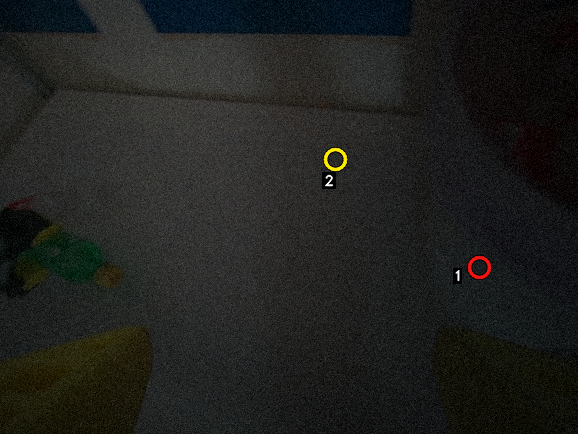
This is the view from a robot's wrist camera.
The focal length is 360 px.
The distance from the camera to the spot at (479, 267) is 26.5 cm.
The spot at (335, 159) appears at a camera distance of 56.0 cm.
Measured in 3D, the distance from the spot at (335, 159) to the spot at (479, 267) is 32.8 cm.
